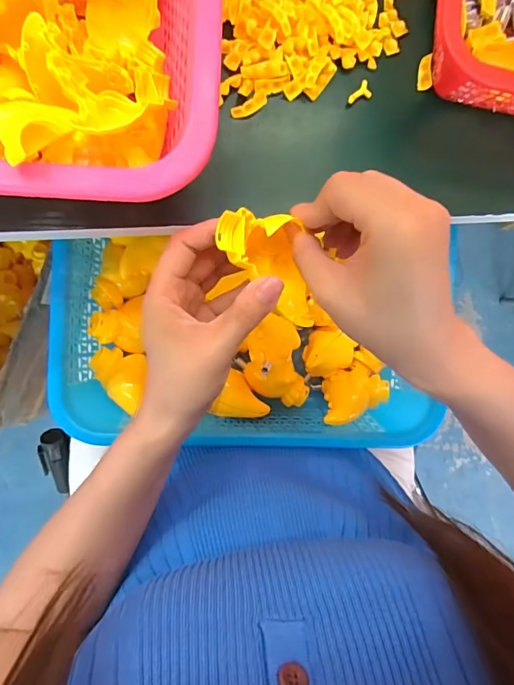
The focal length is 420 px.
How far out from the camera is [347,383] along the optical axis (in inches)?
16.62

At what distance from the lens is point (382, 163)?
16.09 inches

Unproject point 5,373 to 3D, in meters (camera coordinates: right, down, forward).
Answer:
(-0.375, 0.047, 0.630)

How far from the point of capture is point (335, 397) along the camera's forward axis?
0.42m

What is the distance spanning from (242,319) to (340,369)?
225mm

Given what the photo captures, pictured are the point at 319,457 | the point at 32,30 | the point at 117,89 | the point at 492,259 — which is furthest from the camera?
the point at 492,259

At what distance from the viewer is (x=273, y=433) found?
0.39 meters

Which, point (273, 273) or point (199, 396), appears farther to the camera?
point (273, 273)

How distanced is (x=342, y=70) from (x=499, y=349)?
42.55 inches

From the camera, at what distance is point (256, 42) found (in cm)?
30.8

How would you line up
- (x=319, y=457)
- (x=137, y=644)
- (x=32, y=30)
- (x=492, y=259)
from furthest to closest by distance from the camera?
1. (x=492, y=259)
2. (x=319, y=457)
3. (x=32, y=30)
4. (x=137, y=644)

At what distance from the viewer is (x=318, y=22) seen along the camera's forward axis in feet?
1.00

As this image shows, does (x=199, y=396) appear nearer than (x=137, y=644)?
No

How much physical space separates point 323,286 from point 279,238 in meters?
0.06

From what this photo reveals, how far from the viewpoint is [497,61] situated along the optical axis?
0.32 meters

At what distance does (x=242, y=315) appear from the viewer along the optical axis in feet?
0.75

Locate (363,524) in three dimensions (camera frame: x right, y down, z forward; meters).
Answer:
(0.086, 0.147, 0.337)

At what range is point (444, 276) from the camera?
0.740 ft

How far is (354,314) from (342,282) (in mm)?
17

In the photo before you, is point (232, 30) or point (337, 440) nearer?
point (232, 30)

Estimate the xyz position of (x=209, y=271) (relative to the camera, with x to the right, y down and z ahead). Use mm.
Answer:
(-31, -48, 280)

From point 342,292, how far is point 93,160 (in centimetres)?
17.6

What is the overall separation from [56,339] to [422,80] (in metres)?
0.36
